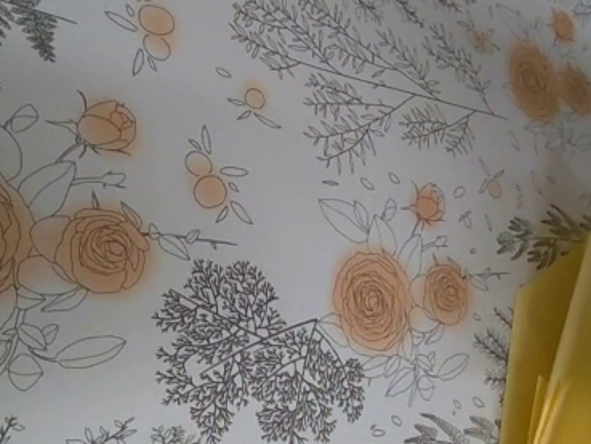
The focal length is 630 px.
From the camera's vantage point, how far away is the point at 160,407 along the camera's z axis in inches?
7.32

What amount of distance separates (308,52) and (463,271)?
115 millimetres

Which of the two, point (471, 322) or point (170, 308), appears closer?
point (170, 308)

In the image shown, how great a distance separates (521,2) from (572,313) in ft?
0.583

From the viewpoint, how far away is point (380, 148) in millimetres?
264

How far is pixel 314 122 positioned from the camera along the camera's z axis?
24.7cm

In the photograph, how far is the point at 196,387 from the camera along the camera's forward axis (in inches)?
7.64

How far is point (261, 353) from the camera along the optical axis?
0.210 metres

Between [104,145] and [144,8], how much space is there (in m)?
0.053

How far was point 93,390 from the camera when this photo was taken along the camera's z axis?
176 mm

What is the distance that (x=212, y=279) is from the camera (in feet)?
0.676

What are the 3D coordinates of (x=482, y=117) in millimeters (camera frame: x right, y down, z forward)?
(91, -50, 309)

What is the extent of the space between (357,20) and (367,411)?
0.163m

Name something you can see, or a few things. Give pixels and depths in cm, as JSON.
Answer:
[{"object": "plane", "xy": [586, 371], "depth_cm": 26.1}]

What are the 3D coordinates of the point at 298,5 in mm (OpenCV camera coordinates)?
(1, -86, 257)

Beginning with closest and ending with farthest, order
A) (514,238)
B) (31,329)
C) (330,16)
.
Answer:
(31,329) < (330,16) < (514,238)

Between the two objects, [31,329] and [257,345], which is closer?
[31,329]

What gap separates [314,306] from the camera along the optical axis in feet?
0.744
